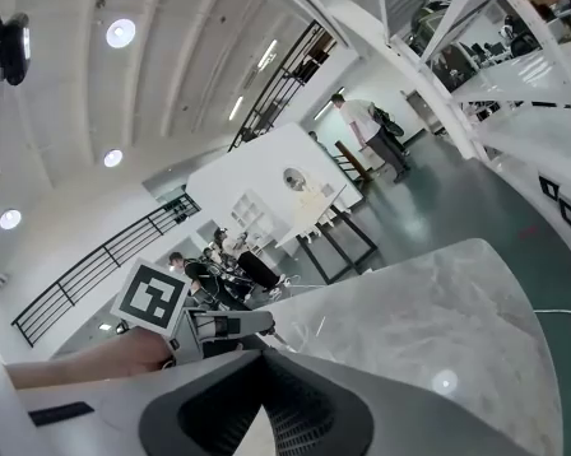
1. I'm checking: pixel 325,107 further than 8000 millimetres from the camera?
No.
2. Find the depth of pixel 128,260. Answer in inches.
150.8 inches.
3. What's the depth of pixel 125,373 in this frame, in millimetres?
124 millimetres.
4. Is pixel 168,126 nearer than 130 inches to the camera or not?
No.
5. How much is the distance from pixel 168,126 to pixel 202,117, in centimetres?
153.4 centimetres.
